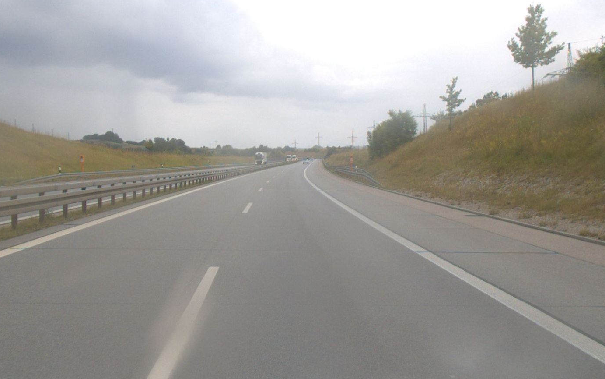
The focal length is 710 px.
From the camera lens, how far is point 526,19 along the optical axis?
5062 centimetres

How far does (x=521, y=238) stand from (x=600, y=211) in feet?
12.2

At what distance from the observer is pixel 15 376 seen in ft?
16.8

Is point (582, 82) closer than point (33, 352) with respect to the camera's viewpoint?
No

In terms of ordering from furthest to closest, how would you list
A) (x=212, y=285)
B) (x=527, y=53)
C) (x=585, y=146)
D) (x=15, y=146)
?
(x=15, y=146), (x=527, y=53), (x=585, y=146), (x=212, y=285)

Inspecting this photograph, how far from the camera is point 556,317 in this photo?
736 centimetres

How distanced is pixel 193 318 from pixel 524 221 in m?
14.1

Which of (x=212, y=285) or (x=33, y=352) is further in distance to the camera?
(x=212, y=285)

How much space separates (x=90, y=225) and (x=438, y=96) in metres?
51.2

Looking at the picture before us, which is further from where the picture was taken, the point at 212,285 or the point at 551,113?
the point at 551,113

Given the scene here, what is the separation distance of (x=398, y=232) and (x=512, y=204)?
853 centimetres

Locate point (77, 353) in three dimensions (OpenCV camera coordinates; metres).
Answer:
(-1.78, 1.24, 5.63)

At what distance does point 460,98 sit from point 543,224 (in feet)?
153

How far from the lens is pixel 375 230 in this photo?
55.5 feet

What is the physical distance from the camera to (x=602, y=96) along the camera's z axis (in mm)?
32042

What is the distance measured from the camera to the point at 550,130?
1240 inches

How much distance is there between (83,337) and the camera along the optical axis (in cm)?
621

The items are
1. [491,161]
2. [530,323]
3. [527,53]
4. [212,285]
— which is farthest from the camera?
[527,53]

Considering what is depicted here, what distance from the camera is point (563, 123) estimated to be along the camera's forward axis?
31.5 m

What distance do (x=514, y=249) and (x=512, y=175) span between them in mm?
15972

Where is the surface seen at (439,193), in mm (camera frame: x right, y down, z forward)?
(6345, 183, 32703)

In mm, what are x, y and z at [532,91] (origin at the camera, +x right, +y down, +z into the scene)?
(16489, -6706, 50552)

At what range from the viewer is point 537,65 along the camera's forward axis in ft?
167
